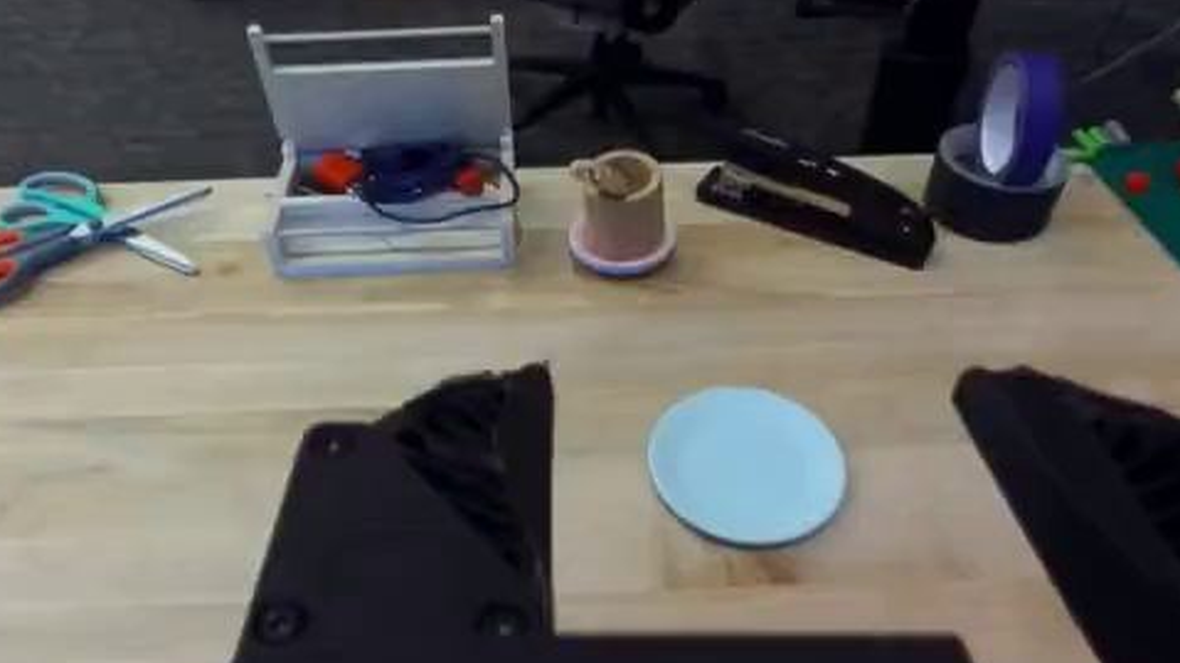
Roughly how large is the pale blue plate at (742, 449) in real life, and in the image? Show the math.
Physical size ≈ 11.4 cm
Edge pixels: (649, 467), (843, 467)
Apparent size = 843 - 649 = 194 px
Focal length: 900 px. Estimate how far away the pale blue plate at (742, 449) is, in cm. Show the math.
Distance from the camera = focal length · physical size / apparent size = 900 · 11.4 / 194 = 52.9 cm
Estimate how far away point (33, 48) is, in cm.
295.5
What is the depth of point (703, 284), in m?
0.660
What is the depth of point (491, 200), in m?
0.670
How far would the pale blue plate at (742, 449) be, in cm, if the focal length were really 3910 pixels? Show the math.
Distance from the camera = focal length · physical size / apparent size = 3910 · 11.4 / 194 = 229.8 cm
